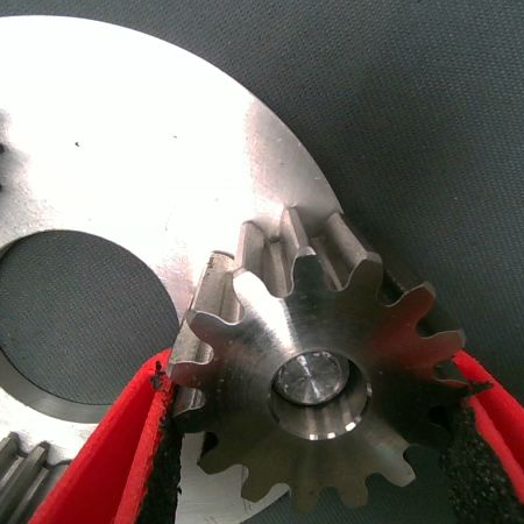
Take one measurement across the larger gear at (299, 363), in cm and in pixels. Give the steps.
True size ≈ 4.5 cm
Edges: (200, 285), (406, 448)
Size in pixels = √((406 - 200)² + (448 - 285)²) = 263 px
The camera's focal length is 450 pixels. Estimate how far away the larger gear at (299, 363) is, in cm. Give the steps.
Depth = focal length · true size / size in pixels = 450 · 4.5 / 263 = 7.7 cm
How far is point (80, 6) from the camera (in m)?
0.092
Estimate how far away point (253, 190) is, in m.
0.097
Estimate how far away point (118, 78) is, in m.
0.091
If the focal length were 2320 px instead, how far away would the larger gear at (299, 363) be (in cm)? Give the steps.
Depth = focal length · true size / size in pixels = 2320 · 4.5 / 263 = 39.7 cm
